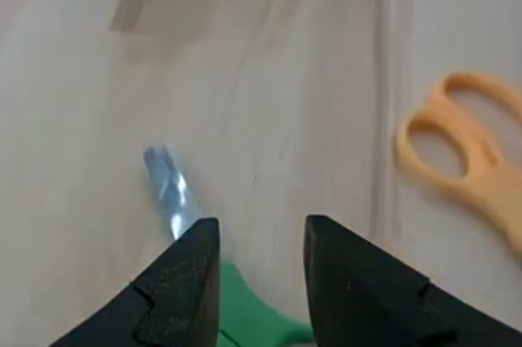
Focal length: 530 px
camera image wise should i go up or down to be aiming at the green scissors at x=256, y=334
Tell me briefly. Go down to aim at the green scissors at x=256, y=334.
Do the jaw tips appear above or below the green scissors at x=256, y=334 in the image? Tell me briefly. The jaw tips appear above the green scissors at x=256, y=334 in the image.
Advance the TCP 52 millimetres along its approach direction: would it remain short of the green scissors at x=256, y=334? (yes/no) No
